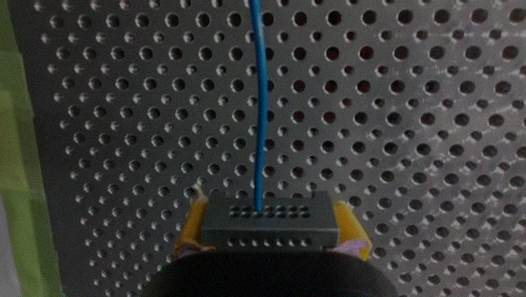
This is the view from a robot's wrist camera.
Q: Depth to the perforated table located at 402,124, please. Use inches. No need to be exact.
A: I'd estimate 9 inches.
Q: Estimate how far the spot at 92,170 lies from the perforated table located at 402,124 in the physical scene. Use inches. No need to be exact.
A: About 9 inches.
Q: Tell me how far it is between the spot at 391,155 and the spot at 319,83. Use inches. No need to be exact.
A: Close to 3 inches.
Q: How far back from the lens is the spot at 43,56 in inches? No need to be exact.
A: Maybe 10 inches.
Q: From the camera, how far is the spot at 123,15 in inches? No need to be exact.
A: Around 9 inches.
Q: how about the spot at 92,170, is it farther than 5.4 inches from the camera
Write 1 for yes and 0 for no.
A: 1
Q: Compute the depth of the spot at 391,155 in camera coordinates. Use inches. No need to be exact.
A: It's about 10 inches away.
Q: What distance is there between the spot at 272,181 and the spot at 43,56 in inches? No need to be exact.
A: 7 inches
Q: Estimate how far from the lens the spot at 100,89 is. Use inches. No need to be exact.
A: Approximately 10 inches.
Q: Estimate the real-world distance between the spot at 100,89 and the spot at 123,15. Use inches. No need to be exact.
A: Approximately 2 inches.
